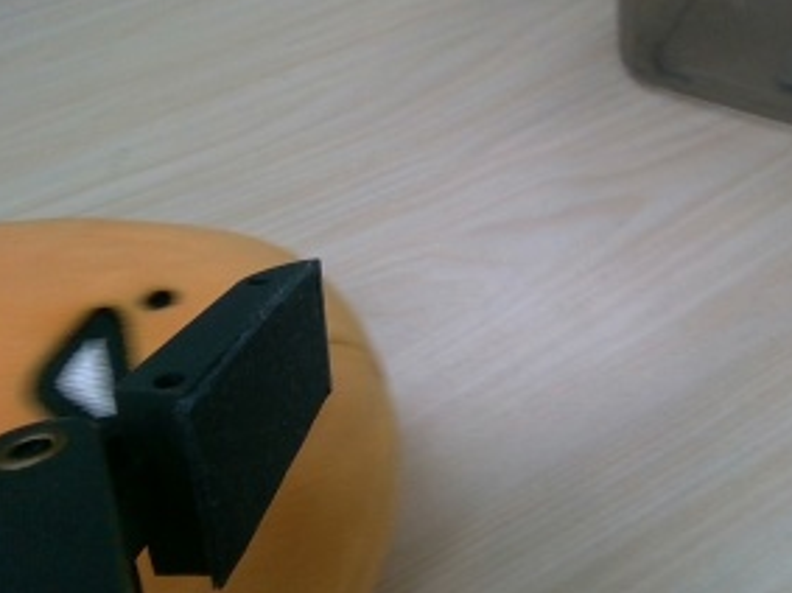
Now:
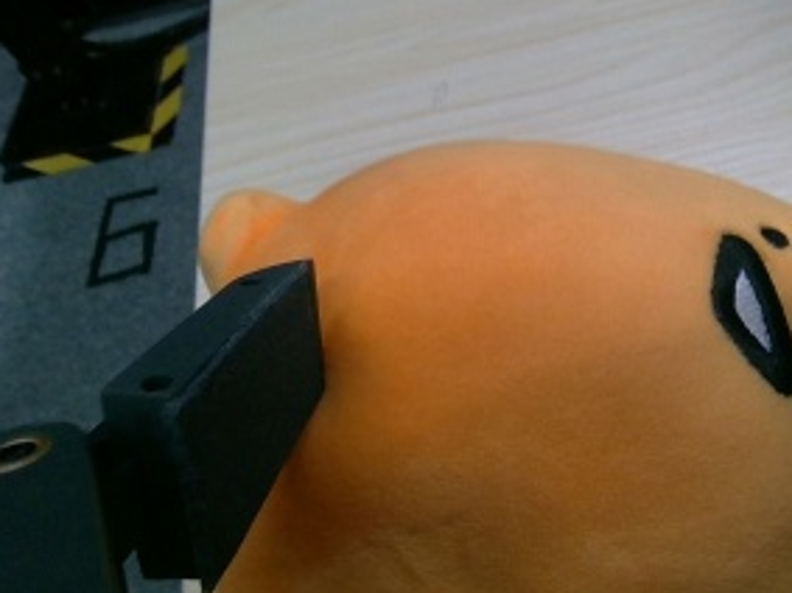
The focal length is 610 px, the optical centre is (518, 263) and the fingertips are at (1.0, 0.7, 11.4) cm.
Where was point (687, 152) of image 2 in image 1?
[351, 183]
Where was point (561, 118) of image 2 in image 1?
[236, 168]
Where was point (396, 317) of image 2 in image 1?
out of view
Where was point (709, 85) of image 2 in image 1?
[382, 113]
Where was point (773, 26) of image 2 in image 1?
[445, 48]
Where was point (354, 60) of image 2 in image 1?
[33, 136]
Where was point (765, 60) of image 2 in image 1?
[435, 81]
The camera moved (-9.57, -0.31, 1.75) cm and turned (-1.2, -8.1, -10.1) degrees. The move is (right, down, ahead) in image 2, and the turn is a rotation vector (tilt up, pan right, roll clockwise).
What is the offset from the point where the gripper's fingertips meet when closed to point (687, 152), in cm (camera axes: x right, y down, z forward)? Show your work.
In image 1: (351, 183)
Lens distortion: small
Without the rotation = (351, 183) rotated by (1.2, 8.1, 10.1) degrees = (457, 152)
Parallax in x = 457 − 687 = -230 px
Pixels from centre = 457 − 518 = -61 px
Depth = (focal length × move right − pixels from centre × move ahead) / parallax = (610 × (-9.57) − (-61) × 1.75) / (-230) = (-5837.7 − (-106.75)) / (-230) = -5730.95 / (-230) = 24.9 cm
Right of the camera = (x − centre x) × depth / focal length = (687 − 518) × 24.9 / 610 = 6.9 cm
Down from the camera = (y − centre y) × depth / focal length = (152 − 263) × 24.9 / 610 = -4.5 cm
From the fingertips = (right, down, depth) − fingertips = (6.9, -4.5, 24.9) − (1.0, 0.7, 11.4) = (5.9, -5.2, 13.5) cm
Between the fingers? no
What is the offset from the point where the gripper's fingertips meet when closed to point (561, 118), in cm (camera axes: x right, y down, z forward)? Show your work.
In image 1: (236, 168)
Lens distortion: small
Without the rotation = (236, 168) rotated by (1.2, 8.1, 10.1) degrees = (354, 122)
Parallax in x = 354 − 561 = -207 px
Pixels from centre = 354 − 518 = -164 px
Depth = (focal length × move right − pixels from centre × move ahead) / parallax = (610 × (-9.57) − (-164) × 1.75) / (-207) = (-5837.7 − (-287)) / (-207) = -5550.7 / (-207) = 26.8 cm
Right of the camera = (x − centre x) × depth / focal length = (561 − 518) × 26.8 / 610 = 1.9 cm
Down from the camera = (y − centre y) × depth / focal length = (118 − 263) × 26.8 / 610 = -6.4 cm
From the fingertips = (right, down, depth) − fingertips = (1.9, -6.4, 26.8) − (1.0, 0.7, 11.4) = (0.9, -7.1, 15.4) cm
Between the fingers? no
